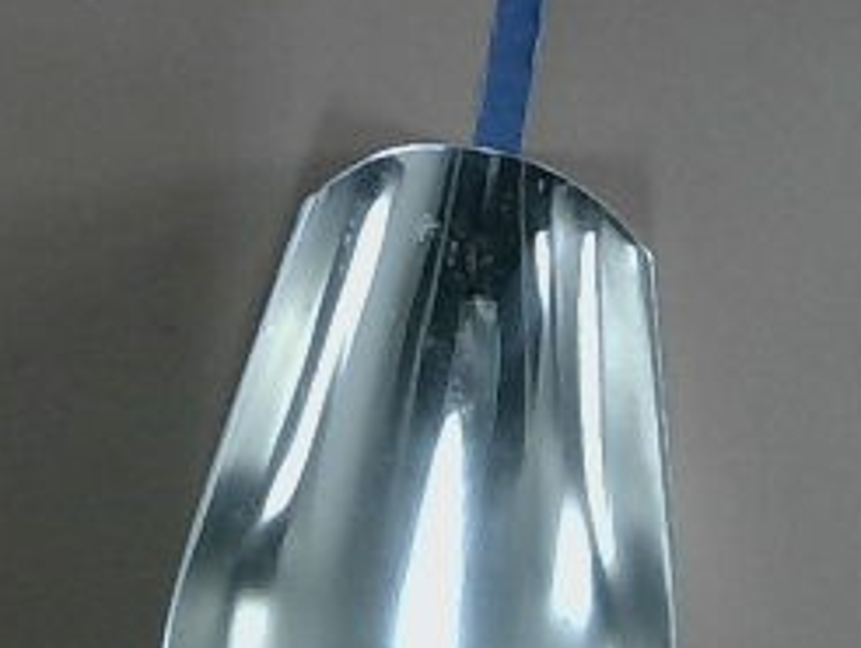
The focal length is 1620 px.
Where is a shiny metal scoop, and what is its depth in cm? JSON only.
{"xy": [418, 625], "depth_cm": 31.4}
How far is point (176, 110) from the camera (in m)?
0.337
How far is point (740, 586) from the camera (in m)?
0.336
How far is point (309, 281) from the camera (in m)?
0.321
